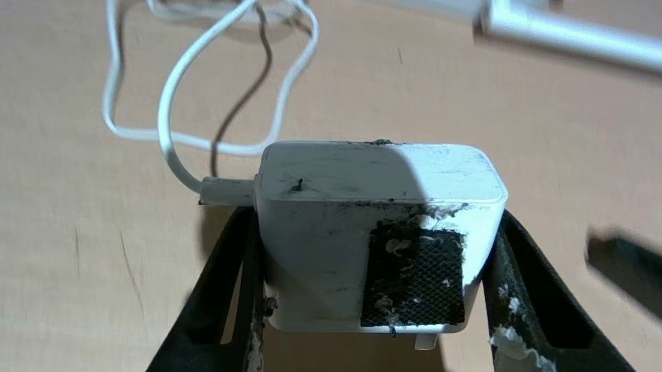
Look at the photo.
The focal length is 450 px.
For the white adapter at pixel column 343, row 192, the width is 5.5 centimetres.
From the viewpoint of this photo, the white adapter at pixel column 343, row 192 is 10.0 centimetres away.
